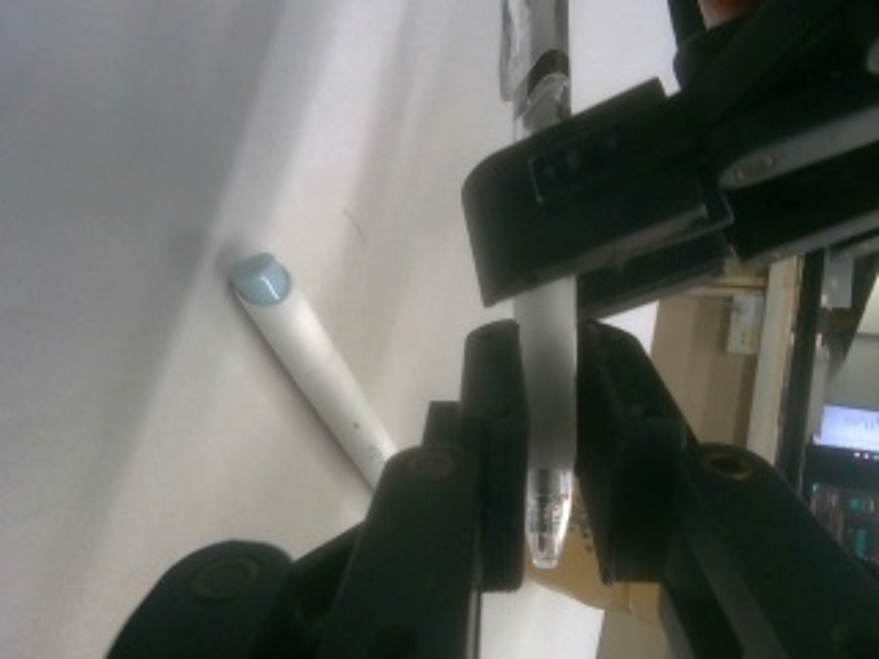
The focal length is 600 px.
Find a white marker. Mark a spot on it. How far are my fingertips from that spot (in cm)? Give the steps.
Where the fingertips would meet: pixel (540, 364), depth ≈ 11.2 cm
White marker: pixel (278, 308), depth ≈ 13.3 cm
Forward = object depth − fingertip depth = 13.3 − 11.2 = 2.1 cm
Right of the fingertips ≈ -5.7 cm
Down from the fingertips ≈ -1.1 cm
Straight-line distance = √(forward² + right² + down²) = √(2.1² + (-5.7)² + (-1.1)²) = 6.2 cm
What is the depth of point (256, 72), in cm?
13.5
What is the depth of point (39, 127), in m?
0.098
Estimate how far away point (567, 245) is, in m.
0.094
